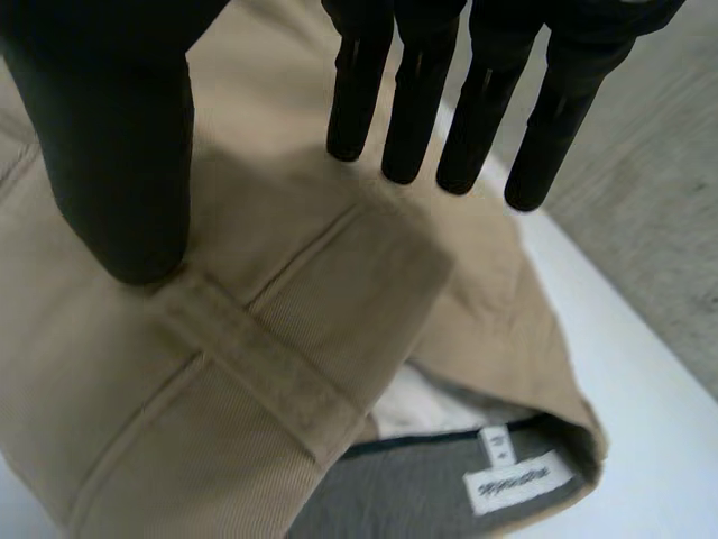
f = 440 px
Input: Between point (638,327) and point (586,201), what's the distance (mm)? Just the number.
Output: 183
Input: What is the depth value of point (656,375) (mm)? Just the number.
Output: 477
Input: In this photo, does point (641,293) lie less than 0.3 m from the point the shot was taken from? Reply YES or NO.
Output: NO
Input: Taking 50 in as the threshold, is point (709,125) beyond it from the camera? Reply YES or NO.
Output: NO
